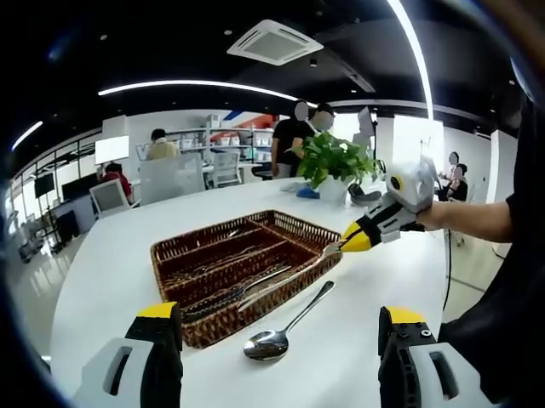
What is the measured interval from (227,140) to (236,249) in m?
4.460

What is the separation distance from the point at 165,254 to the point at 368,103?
213.70 inches

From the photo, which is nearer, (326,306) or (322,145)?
(326,306)

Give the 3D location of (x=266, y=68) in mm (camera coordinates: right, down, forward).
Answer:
(-305, -2977, 2629)

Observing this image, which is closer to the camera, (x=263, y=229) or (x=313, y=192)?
(x=263, y=229)

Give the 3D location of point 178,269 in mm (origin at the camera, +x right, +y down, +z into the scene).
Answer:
(-195, 95, 288)

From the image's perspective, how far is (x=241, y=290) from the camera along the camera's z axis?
26.9cm

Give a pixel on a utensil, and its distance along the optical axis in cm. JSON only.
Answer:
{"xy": [302, 270], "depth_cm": 26.6}

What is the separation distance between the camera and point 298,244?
348 millimetres

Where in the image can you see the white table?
[102,263]

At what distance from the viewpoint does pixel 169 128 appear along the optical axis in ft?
11.071

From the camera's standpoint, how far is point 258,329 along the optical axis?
0.204 metres

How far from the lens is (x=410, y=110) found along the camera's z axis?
3.255m

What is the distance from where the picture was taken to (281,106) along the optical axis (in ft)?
15.012

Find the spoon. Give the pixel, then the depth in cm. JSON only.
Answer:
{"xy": [268, 345], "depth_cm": 16.1}

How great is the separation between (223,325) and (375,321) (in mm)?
211

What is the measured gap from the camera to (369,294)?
262 mm

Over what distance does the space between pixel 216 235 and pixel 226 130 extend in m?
4.502

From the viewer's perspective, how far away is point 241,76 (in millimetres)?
2812

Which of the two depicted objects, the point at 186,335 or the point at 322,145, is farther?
the point at 322,145
